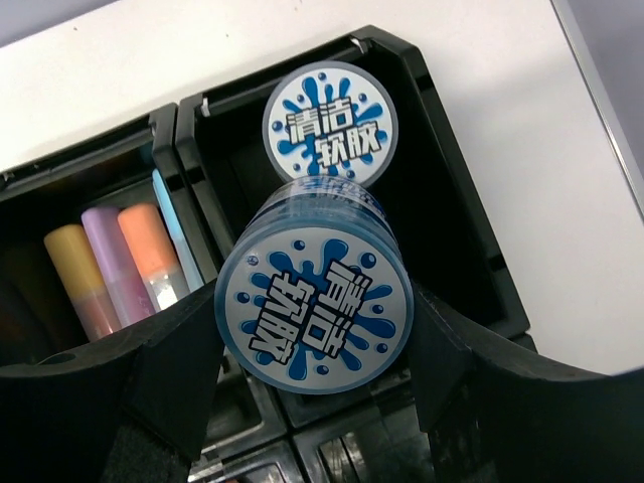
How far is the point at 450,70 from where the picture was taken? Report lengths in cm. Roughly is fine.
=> 26 centimetres.
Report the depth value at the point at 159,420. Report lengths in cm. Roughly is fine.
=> 9 centimetres.
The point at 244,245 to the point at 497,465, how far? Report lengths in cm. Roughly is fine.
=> 8 centimetres.
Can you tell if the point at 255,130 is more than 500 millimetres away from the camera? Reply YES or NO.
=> NO.
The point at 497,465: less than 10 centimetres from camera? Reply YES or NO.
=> YES.
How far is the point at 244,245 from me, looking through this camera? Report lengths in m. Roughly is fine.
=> 0.12 metres.
